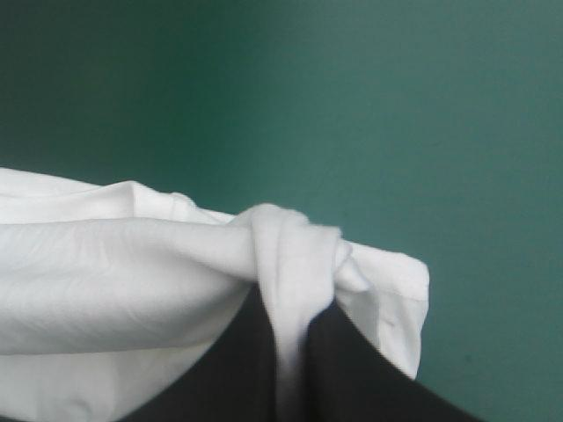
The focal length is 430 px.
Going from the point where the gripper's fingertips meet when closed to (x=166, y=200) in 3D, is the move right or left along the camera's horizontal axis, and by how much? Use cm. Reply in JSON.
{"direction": "left", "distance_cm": 6.0}

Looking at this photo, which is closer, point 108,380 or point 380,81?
point 108,380

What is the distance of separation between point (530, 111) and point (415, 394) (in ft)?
0.713

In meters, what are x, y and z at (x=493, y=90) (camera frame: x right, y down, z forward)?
(0.117, -0.055, 0.241)

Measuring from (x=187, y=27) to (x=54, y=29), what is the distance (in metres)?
0.085

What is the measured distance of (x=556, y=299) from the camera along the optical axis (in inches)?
8.32

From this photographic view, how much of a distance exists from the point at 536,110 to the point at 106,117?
24.0cm

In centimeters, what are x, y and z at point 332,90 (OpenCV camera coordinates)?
(3.0, -5.7, 24.9)

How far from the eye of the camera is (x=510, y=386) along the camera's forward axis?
204 mm

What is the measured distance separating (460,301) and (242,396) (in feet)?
0.585

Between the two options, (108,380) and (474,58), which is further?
(474,58)

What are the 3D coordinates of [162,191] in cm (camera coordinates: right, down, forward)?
(-6.6, 0.0, 24.3)

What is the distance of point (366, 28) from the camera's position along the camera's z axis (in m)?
0.258

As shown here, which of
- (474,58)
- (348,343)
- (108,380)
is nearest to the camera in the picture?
(348,343)

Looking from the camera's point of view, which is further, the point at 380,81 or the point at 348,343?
the point at 380,81

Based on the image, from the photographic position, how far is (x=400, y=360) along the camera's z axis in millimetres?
201

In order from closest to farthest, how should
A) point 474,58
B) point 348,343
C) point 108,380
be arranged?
1. point 348,343
2. point 108,380
3. point 474,58

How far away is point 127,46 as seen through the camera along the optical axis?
0.268m

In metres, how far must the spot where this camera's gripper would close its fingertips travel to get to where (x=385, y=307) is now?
0.099

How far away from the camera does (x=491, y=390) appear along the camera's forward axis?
0.204 m

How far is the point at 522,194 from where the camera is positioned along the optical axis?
0.225 meters

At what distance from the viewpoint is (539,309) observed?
211 millimetres

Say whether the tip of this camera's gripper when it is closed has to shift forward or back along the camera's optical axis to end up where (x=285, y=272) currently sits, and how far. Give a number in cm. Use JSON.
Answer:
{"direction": "back", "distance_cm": 2.2}

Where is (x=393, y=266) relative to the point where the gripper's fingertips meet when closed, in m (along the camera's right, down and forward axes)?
(0.054, 0.005, 0.090)

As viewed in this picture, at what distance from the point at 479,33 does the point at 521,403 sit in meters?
0.194

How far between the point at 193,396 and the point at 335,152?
18.6cm

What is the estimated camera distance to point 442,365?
0.209 m
